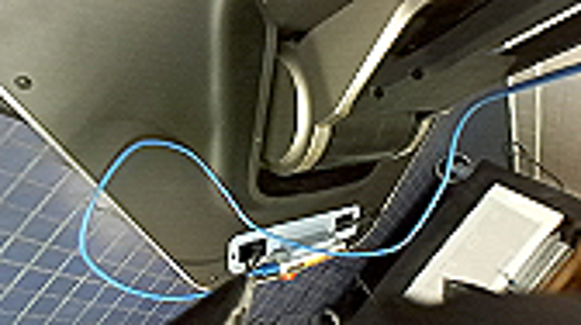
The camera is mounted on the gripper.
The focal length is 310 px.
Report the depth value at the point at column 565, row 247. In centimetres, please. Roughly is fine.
97 centimetres
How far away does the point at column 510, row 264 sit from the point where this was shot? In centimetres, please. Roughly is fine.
98 centimetres
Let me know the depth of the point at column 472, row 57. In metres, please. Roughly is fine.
0.19 metres
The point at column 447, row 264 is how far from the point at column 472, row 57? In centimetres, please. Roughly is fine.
107 centimetres
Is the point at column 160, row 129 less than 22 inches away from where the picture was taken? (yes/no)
yes
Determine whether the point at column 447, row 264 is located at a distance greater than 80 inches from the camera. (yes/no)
no
